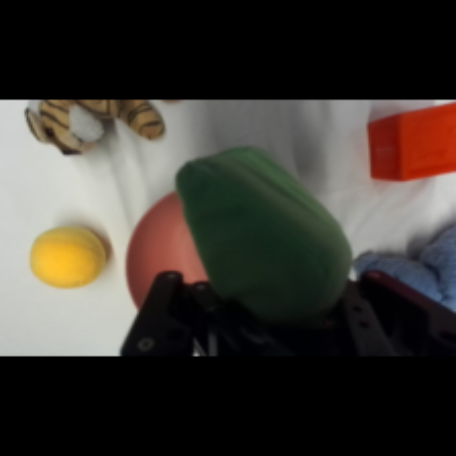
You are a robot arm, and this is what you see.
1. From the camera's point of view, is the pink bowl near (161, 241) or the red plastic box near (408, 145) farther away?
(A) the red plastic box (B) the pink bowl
B
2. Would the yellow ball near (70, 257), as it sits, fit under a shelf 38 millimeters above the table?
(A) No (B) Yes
A
